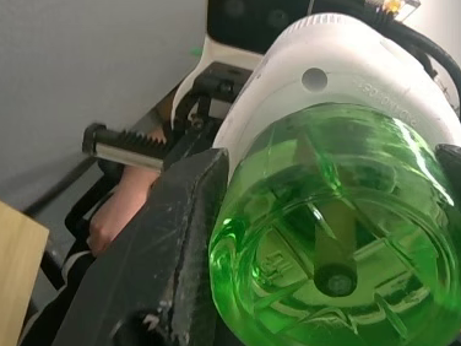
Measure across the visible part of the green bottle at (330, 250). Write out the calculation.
True size ≈ 4.4 cm
Edges: (217, 308), (449, 191)
Apparent size = √((449 − 217)² + (308 − 191)²) = 260 px
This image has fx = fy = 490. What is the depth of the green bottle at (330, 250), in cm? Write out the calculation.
Depth = focal length × true size ÷ apparent size = 490 × 4.4 ÷ 260 = 8.3 cm
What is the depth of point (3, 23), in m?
0.690
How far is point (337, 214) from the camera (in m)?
0.079
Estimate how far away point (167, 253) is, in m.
0.066
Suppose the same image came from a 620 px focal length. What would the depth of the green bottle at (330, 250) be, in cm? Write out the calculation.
Depth = focal length × true size ÷ apparent size = 620 × 4.4 ÷ 260 = 10.5 cm
